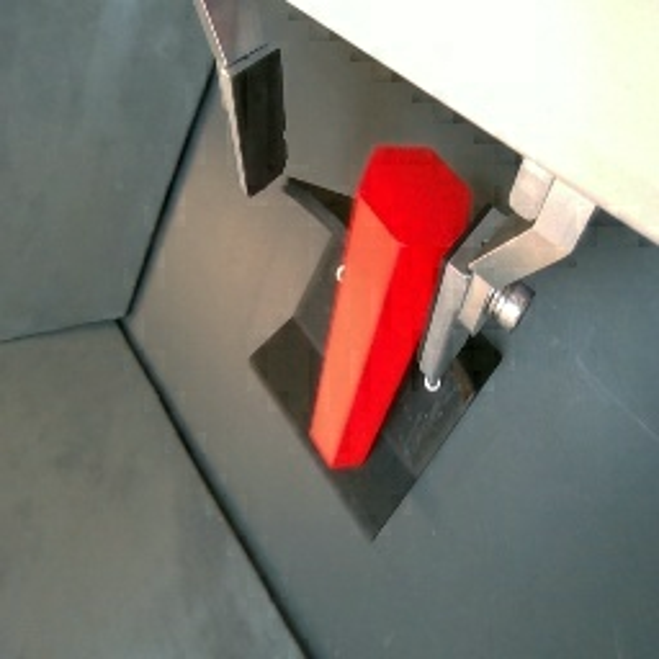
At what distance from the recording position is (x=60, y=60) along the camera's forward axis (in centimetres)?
30.7

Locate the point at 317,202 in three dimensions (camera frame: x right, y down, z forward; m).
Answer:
(-0.002, -0.049, 0.208)

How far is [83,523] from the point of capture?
34.0 centimetres

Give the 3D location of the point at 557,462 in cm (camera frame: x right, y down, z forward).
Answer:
(12.7, 5.4, 21.6)

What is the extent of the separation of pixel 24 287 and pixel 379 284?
1.284 feet

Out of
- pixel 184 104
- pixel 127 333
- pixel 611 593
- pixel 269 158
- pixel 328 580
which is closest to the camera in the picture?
pixel 269 158

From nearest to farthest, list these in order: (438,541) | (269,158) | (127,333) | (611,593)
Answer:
(269,158)
(611,593)
(438,541)
(127,333)

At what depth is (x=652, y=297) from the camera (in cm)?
18.9

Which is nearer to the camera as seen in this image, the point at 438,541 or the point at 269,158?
the point at 269,158

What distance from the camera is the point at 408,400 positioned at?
25.1 cm

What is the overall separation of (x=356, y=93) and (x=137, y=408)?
0.286 meters

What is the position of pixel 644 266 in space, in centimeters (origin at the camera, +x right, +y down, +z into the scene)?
(15.4, -2.3, 19.0)

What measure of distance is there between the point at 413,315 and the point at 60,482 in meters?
0.350

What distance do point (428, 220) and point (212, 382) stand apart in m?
0.263

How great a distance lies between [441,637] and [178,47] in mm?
369

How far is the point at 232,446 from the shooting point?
0.342m

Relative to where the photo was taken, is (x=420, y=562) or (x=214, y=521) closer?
(x=420, y=562)

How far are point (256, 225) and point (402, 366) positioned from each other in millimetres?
175

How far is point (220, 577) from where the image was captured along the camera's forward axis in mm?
325

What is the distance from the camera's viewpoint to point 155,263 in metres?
0.378

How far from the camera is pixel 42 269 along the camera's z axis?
1.235 ft

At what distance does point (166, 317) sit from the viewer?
37.7 centimetres

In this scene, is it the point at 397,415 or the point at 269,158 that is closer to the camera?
the point at 269,158
